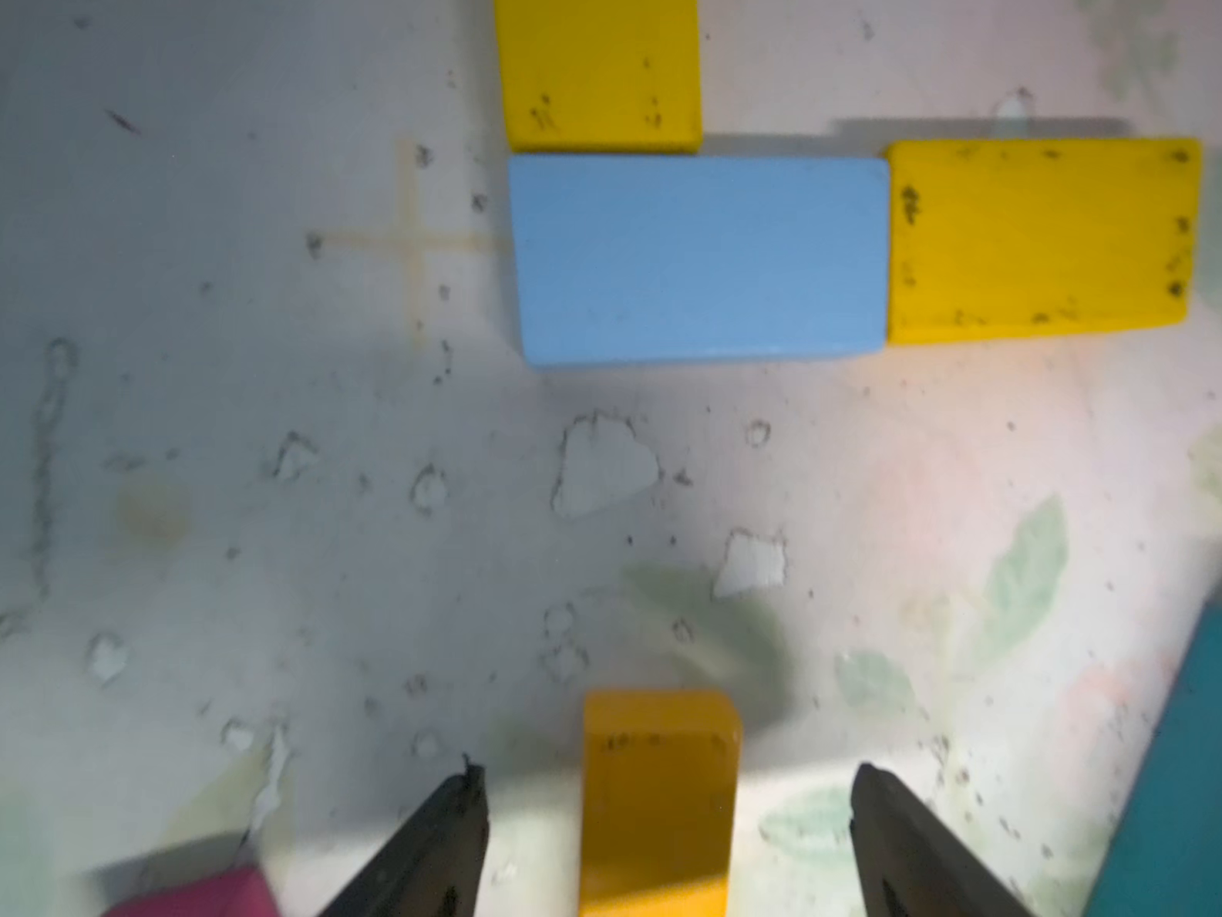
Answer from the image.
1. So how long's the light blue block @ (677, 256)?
I'd guess 0.058 metres.
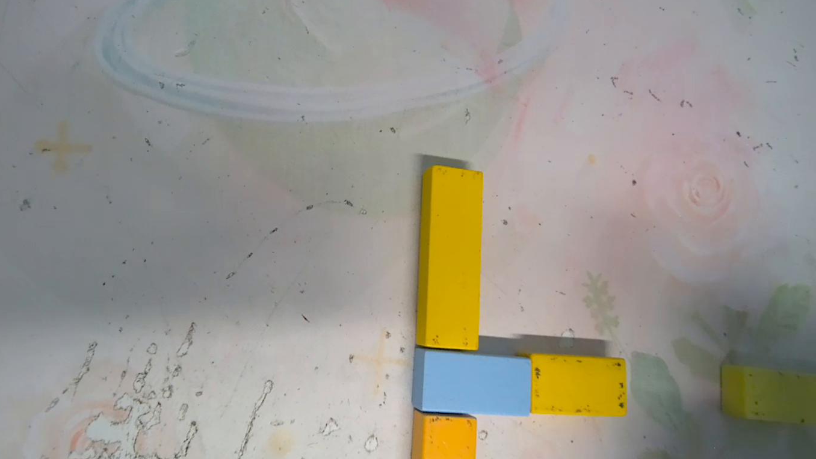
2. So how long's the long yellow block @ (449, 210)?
I'd guess 0.089 metres.
